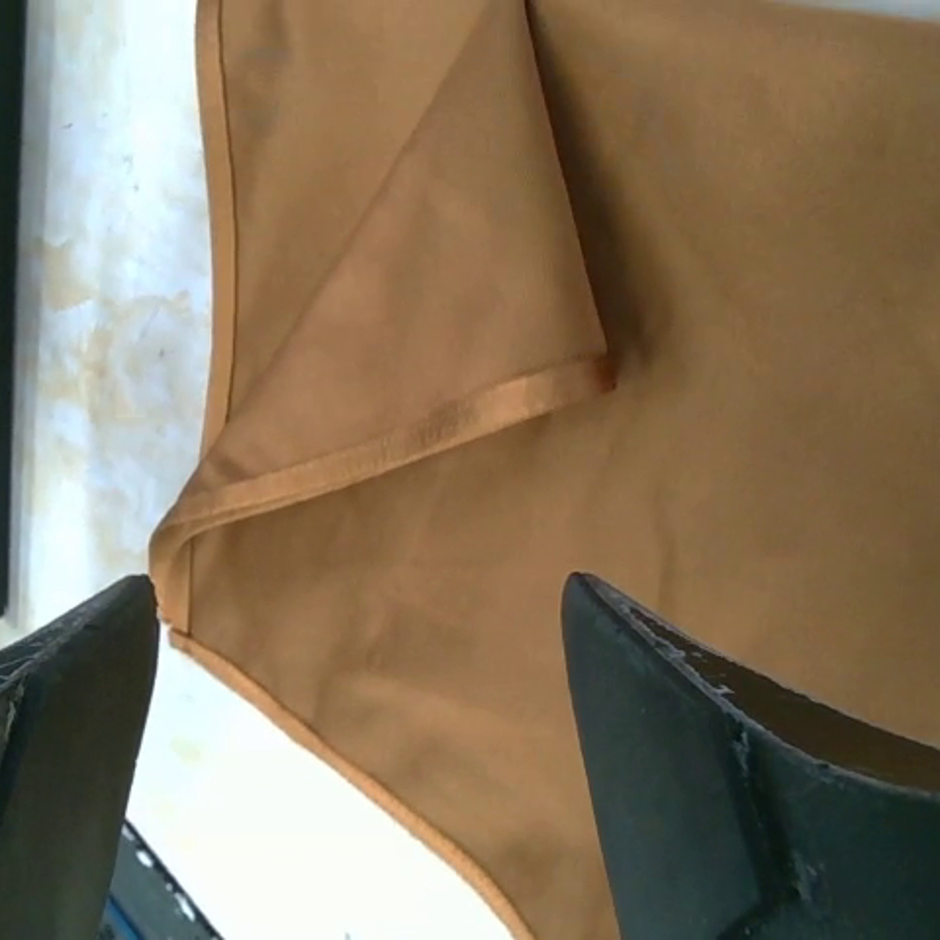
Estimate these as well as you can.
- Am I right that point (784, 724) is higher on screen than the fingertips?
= no
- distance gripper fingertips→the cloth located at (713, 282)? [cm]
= 9.7
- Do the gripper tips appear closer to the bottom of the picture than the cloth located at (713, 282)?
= yes
